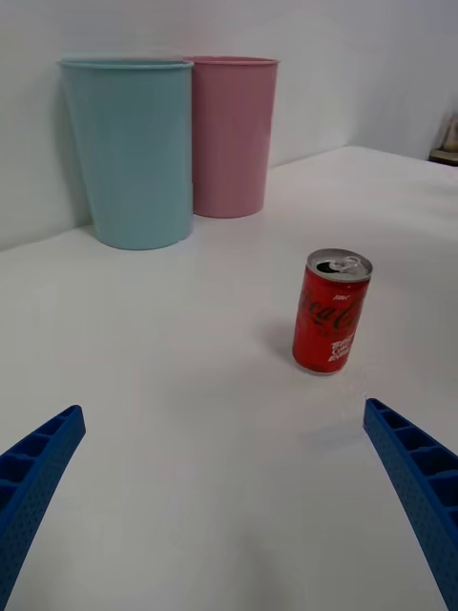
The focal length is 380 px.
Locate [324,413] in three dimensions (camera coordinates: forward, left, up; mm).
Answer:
(306, -79, -87)

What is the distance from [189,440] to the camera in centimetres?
28.4

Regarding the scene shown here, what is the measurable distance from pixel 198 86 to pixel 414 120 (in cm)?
105.5

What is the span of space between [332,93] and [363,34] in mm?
144

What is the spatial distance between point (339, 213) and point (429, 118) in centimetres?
100.5

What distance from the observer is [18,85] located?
45.9 centimetres

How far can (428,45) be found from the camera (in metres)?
1.099

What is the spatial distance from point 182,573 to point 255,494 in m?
0.064

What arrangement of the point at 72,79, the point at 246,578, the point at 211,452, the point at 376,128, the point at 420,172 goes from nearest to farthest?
the point at 246,578 → the point at 211,452 → the point at 72,79 → the point at 420,172 → the point at 376,128

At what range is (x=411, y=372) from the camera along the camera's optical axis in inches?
13.59

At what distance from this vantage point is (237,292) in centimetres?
45.2

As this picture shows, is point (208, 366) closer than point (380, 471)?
No

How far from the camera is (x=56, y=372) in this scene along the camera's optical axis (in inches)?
13.45

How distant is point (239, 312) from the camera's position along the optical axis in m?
0.419

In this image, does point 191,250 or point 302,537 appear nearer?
point 302,537

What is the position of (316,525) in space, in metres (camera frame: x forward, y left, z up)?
(0.235, -0.056, -0.138)

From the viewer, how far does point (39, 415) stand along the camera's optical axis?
0.302 meters

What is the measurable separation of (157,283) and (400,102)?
108.5 centimetres

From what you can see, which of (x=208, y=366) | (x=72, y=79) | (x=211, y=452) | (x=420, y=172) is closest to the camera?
(x=211, y=452)

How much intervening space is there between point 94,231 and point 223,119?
0.257 meters

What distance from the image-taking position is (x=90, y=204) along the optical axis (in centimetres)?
53.3

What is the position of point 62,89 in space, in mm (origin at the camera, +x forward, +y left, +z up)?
(494, 220, 290)

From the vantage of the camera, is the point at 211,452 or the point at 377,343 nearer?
the point at 211,452
